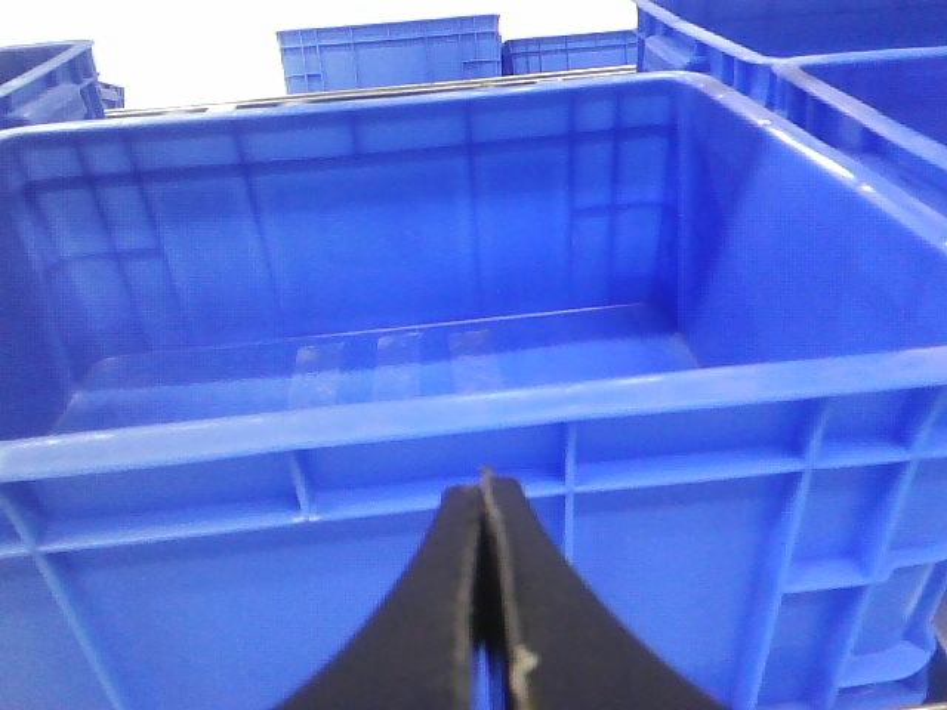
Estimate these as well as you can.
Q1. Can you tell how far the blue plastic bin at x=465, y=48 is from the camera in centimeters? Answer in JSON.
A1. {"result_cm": 141.9}

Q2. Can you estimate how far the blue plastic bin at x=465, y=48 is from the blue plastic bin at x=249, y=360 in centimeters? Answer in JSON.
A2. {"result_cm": 109.8}

